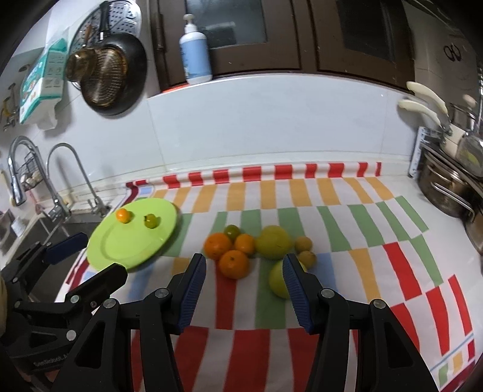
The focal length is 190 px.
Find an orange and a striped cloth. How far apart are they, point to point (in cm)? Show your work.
Orange: at (234, 264), depth ≈ 22.9 cm
Striped cloth: at (245, 340), depth ≈ 17.3 cm
Offset across the image ≈ 8.1 cm
Depth offset = 22.9 - 17.3 = 5.6 cm
Distance = √(offset across the image² + depth offset²) = √(8.1² + 5.6²) = 9.8 cm
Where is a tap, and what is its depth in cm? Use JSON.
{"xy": [99, 208], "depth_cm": 42.4}
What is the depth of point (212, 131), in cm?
39.9
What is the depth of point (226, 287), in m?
0.23
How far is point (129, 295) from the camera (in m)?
0.23
